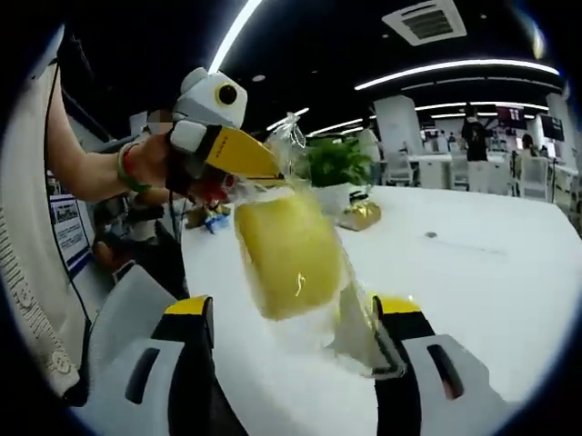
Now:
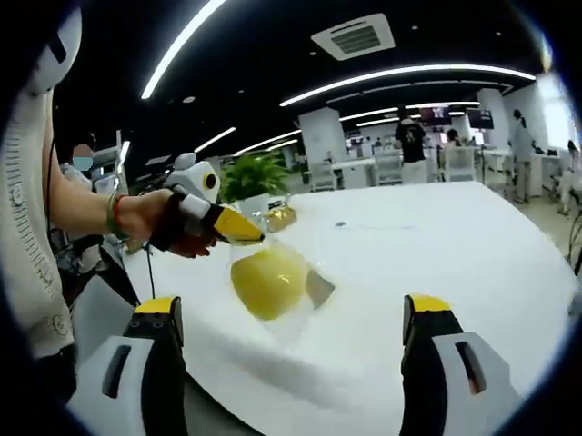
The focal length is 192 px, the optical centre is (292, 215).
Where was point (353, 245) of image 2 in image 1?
[445, 267]
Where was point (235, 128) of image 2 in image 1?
[308, 109]
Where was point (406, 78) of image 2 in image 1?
[479, 71]
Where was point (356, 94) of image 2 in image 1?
[430, 84]
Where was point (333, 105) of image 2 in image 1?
[407, 93]
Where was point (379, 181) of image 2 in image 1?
[455, 181]
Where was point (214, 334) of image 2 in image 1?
[271, 361]
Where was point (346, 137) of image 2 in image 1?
[421, 128]
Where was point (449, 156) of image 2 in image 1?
[525, 166]
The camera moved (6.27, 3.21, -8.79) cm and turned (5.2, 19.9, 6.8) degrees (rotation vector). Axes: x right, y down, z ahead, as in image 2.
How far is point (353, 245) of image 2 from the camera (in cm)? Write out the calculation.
In image 1: (445, 267)
Lens distortion: too large to triangulate
Estimated depth ~ 48.6 cm
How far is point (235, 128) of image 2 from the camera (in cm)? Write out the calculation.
In image 1: (308, 109)
Lens distortion: too large to triangulate
Estimated depth ~ 486.0 cm
